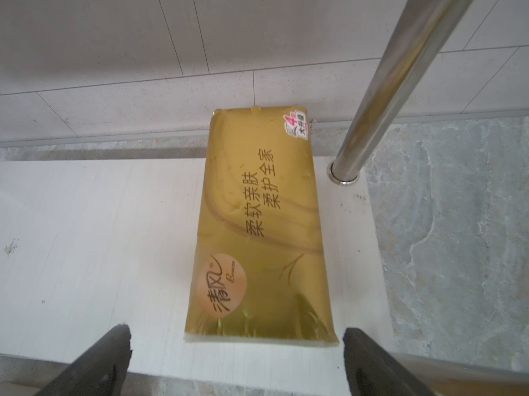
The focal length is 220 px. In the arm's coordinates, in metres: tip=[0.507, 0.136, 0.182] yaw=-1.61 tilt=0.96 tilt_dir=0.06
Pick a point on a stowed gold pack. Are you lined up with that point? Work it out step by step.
Stowed gold pack: at (259, 290)
Going straight down, the gripper lands at: (242, 336)
Gap right in the picture ≈ 0.009 m
Gap up in the picture ≈ 0.020 m
Picture right, in the arm's axes = (cos(yaw), sin(yaw)) = (cos(-1.61), sin(-1.61)) = (-0.039, -0.999)
Picture up, in the arm's axes = (-sin(yaw), cos(yaw)) = (0.999, -0.039)
Move = gap right · picture right + gap up · picture up = 0.009 · (-0.039, -0.999) + 0.020 · (0.999, -0.039) = (0.020, -0.010) m
Target = tip + move = (0.507, 0.136) + (0.020, -0.010) = (0.527, 0.126) m
Distance to move = √(0.020² + (-0.010)²) = 0.022 m
Lined up (within 0.02 m)? 0.022 ≥ 0.02, so no
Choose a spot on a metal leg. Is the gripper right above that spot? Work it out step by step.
Metal leg: at (428, 19)
Going straight down, the gripper lands at: (242, 336)
Gap right in the picture ≈ 0.098 m
Gap up in the picture ≈ 0.126 m
Picture right, in the arm's axes = (cos(yaw), sin(yaw)) = (cos(-1.61), sin(-1.61)) = (-0.039, -0.999)
Picture up, in the arm's axes = (-sin(yaw), cos(yaw)) = (0.999, -0.039)
Move = gap right · picture right + gap up · picture up = 0.098 · (-0.039, -0.999) + 0.126 · (0.999, -0.039) = (0.122, -0.103) m
Target = tip + move = (0.507, 0.136) + (0.122, -0.103) = (0.629, 0.033) m
Distance to move = √(0.122² + (-0.103)²) = 0.160 m
Lined up (within 0.02 m)? 0.160 ≥ 0.02, so no
